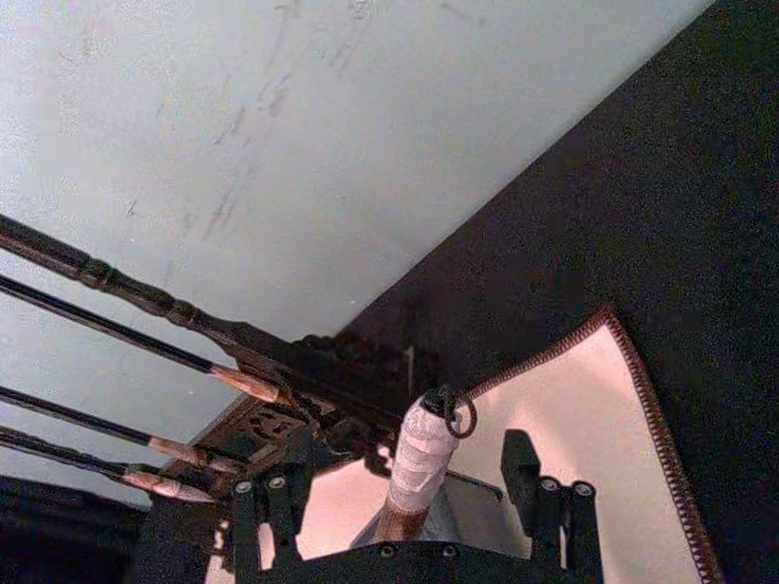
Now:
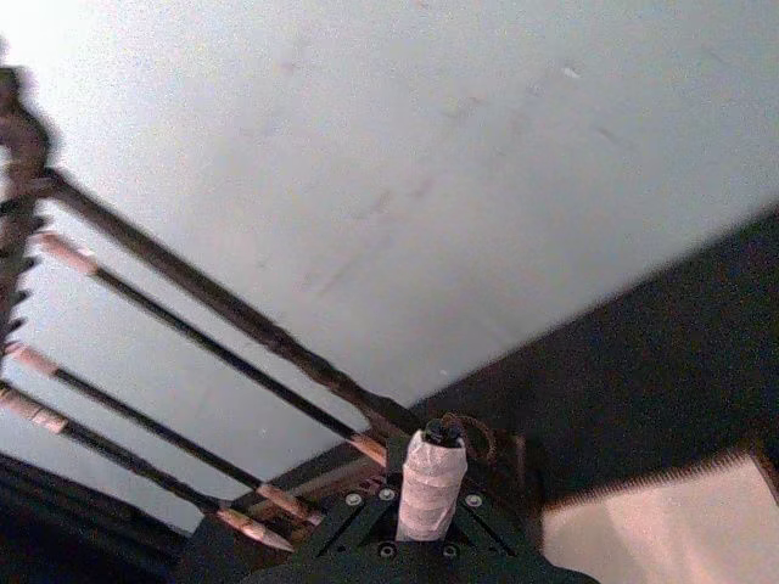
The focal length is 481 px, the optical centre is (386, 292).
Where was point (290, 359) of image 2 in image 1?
[116, 294]
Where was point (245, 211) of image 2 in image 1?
[93, 152]
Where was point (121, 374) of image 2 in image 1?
[23, 357]
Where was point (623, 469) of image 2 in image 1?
[504, 360]
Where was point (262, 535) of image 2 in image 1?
[176, 491]
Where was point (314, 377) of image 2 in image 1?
[150, 310]
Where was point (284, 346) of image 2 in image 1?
[105, 280]
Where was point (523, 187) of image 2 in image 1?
[380, 84]
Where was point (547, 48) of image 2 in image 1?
out of view
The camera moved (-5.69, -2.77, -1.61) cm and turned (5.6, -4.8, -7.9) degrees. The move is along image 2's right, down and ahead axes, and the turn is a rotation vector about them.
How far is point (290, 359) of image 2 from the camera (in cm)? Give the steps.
In image 1: (116, 294)
Lens distortion: small
With the camera's turn undone = (116, 294) rotated by (-5.6, 4.8, 7.9) degrees = (165, 307)
Disparity in x = 165 - 290 = -125 px
Pixels from centre = 165 - 386 = -221 px
Depth = (focal length × move right - pixels from centre × move ahead) / disparity = (481 × (-5.69) - (-221) × (-1.61)) / (-125) = (-2736.89 - 355.81) / (-125) = -3092.7 / (-125) = 24.7 cm
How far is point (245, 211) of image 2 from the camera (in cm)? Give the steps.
In image 1: (93, 152)
Lens distortion: small
With the camera's turn undone = (93, 152) rotated by (-5.6, 4.8, 7.9) degrees = (169, 173)
Disparity in x = 169 - 245 = -76 px
Pixels from centre = 169 - 386 = -217 px
Depth = (focal length × move right - pixels from centre × move ahead) / disparity = (481 × (-5.69) - (-217) × (-1.61)) / (-76) = (-2736.89 - 349.37) / (-76) = -3086.26 / (-76) = 40.6 cm
